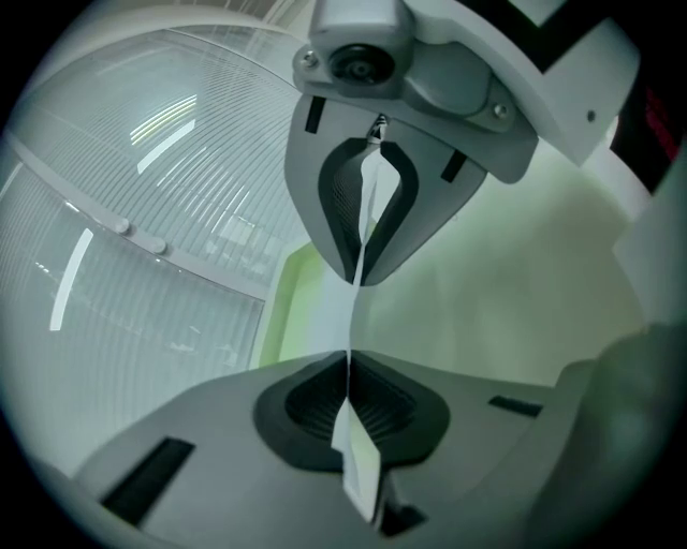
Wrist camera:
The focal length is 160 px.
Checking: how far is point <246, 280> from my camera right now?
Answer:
~31.0 cm.
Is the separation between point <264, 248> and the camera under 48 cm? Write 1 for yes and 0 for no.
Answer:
1
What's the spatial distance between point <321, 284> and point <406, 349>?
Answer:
~15.6 cm.
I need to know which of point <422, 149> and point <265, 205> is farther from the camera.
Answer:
Point <265, 205>.
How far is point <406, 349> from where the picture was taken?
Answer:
~14.7 cm.
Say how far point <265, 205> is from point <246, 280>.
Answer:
~19.7 cm.
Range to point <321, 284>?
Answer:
~25.3 cm.
